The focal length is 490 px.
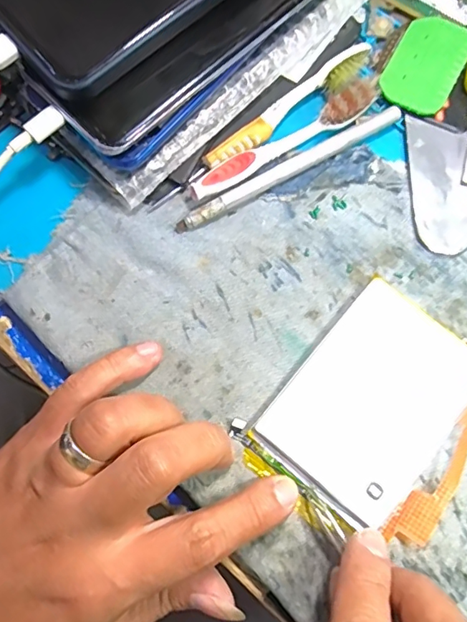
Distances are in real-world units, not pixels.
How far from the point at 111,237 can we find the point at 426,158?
162mm

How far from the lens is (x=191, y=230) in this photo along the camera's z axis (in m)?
0.240

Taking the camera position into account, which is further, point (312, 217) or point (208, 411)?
point (312, 217)

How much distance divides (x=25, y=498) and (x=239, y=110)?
0.659ft

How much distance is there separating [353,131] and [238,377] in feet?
0.445

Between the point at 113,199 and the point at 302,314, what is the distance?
109 mm

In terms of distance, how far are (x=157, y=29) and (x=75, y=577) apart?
8.95 inches

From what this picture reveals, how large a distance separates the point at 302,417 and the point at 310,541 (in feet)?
0.165

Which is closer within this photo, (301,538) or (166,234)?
(301,538)

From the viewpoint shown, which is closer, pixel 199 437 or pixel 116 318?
pixel 199 437

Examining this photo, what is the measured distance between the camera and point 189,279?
0.234m

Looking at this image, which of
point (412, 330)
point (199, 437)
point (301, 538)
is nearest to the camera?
point (199, 437)

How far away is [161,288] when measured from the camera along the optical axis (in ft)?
0.761

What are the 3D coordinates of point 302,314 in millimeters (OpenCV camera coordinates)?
(33, 2, 232)

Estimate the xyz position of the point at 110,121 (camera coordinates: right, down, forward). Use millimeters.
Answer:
(-59, -92, 234)

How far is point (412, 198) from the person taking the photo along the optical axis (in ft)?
0.799

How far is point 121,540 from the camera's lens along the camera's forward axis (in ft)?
0.602

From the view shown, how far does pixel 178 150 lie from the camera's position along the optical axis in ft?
0.774

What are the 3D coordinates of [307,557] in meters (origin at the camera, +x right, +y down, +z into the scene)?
(0.030, 0.102, 0.205)

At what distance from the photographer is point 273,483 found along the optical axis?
0.204 meters

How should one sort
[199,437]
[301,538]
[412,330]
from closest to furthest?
[199,437]
[301,538]
[412,330]

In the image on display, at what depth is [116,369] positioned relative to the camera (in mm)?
208

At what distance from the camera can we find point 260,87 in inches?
9.67
